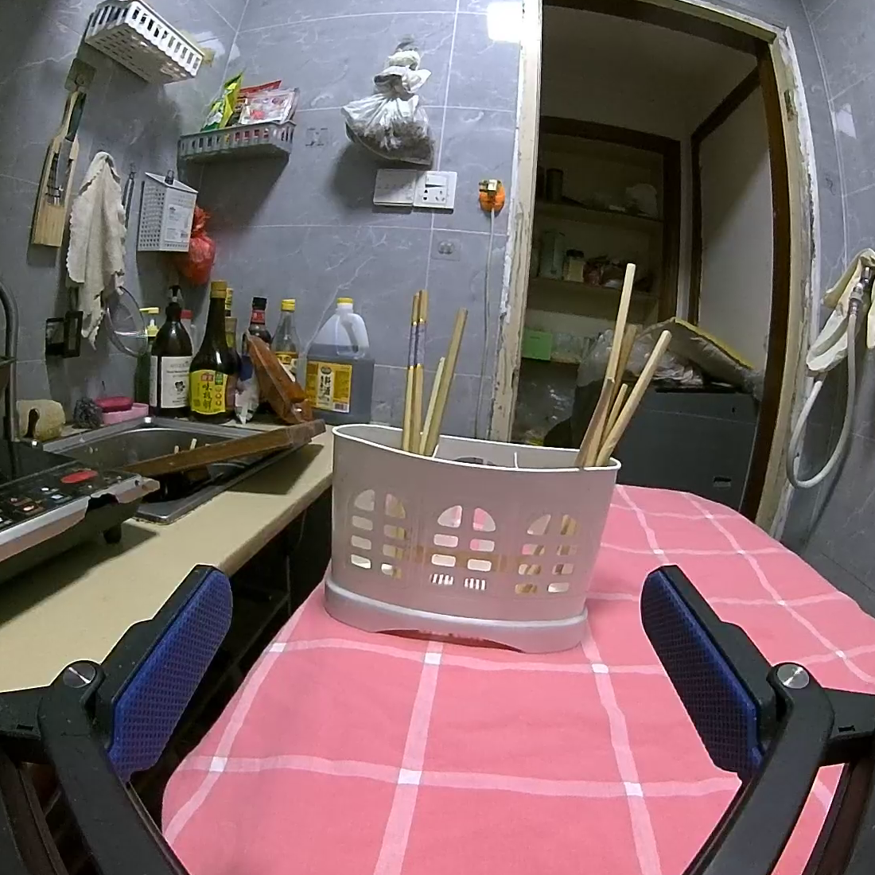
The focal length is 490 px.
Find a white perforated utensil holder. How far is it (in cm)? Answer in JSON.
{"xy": [473, 530], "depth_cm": 28.7}
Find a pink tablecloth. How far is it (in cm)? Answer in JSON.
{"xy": [508, 769], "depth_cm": 19.0}
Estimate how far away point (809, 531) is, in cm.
94.5
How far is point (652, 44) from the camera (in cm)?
129.8
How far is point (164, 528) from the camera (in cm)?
39.8
